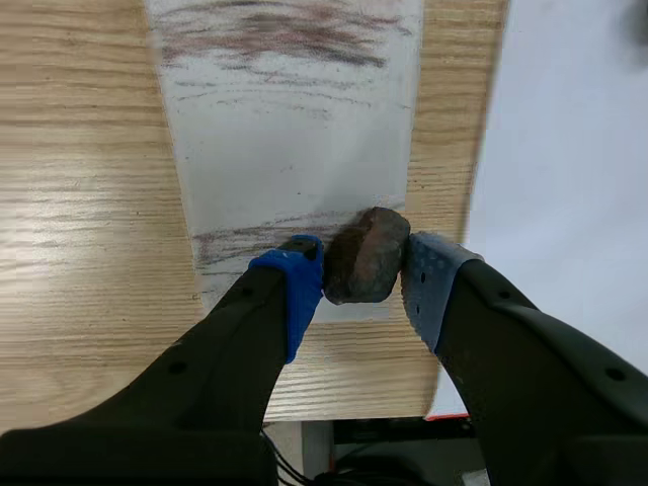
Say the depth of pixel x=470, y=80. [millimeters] Approximately 107 millimeters.
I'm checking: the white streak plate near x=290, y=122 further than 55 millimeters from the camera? yes
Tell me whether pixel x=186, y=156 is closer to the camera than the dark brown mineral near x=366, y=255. yes
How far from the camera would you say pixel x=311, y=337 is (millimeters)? Estimated at 151 millimeters.
